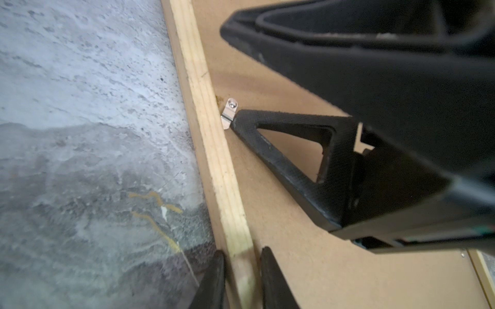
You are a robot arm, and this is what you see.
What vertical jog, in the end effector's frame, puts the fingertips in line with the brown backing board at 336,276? It's 3.8 cm down.
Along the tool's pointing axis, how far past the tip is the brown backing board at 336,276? 1.3 cm in the pointing direction.
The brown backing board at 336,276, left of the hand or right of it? That's right.
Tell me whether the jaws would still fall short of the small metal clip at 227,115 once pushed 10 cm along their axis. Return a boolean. false
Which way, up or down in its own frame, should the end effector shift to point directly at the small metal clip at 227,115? The gripper should go up.
